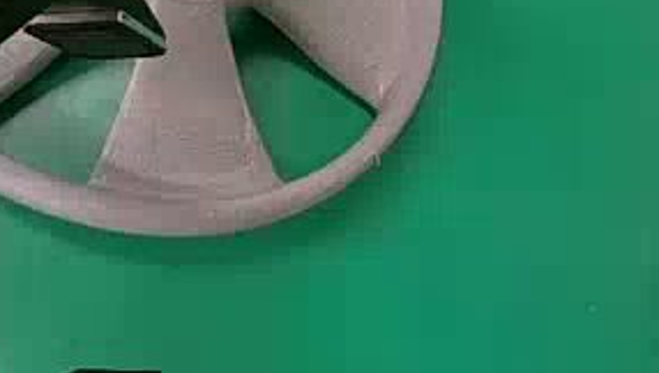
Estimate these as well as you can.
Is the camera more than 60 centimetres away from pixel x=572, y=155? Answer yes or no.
no
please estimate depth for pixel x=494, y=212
I'd estimate 37.5 centimetres.
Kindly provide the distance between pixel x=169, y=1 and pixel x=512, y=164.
I get 26.4 centimetres.
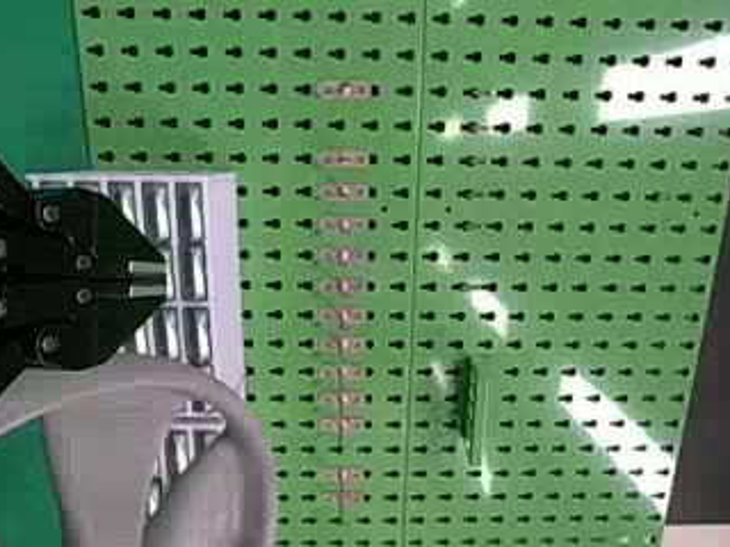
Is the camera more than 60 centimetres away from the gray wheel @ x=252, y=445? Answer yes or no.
no
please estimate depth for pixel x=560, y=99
I'd estimate 73.5 centimetres.
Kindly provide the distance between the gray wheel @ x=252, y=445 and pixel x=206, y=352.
I get 32.1 centimetres.
